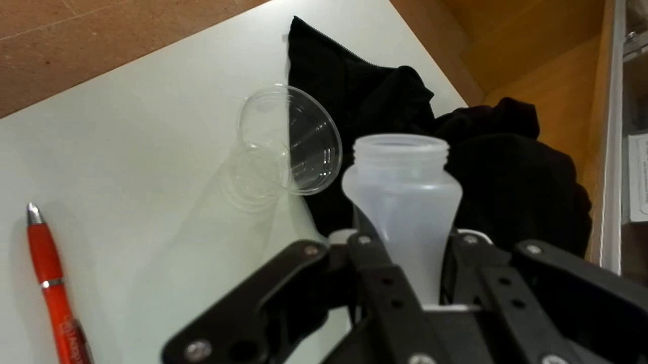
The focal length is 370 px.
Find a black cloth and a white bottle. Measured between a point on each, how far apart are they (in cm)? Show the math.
Black cloth: at (525, 201), depth: about 40.3 cm
White bottle: at (399, 186), depth: about 15.4 cm
Difference across the image: about 18.6 cm
Depth difference = 40.3 - 15.4 = 24.9 cm
Straight-line distance = sqrt(difference across the image^2 + depth difference^2) = sqrt(18.6^2 + 24.9^2) = 31.1 cm
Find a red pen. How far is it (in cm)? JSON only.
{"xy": [73, 348], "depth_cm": 22.4}
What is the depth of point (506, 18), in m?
2.736
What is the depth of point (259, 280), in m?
0.105
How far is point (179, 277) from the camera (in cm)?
28.3
